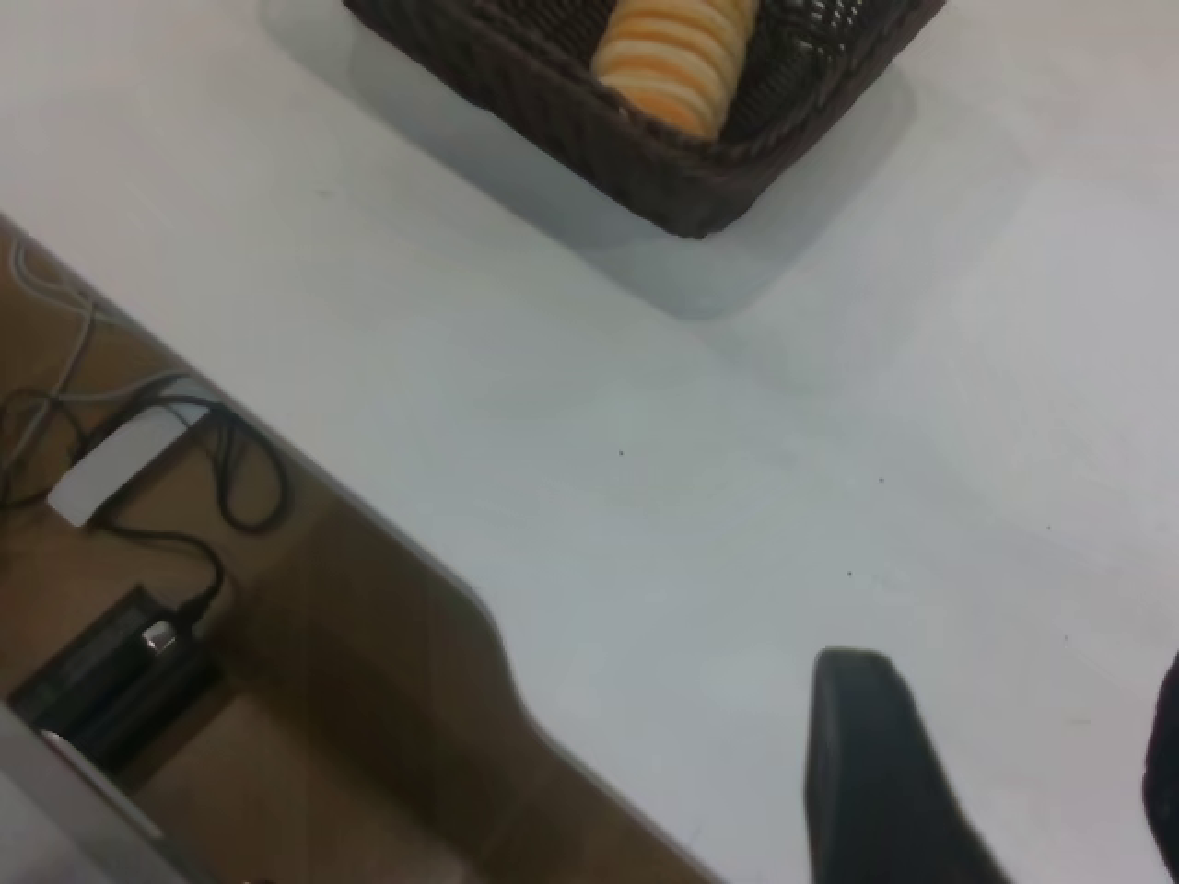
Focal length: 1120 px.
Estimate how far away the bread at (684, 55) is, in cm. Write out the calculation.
Actual size ≈ 6.1 cm
Opposite edges: (605, 33), (738, 71)
Size in pixels = √((738 - 605)² + (71 - 33)²) = 138 px
Distance from the camera = focal length × actual size / size in pixels = 1120 × 6.1 / 138 = 49.5 cm
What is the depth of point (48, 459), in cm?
134.5
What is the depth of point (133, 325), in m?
0.479
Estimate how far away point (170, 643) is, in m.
1.176
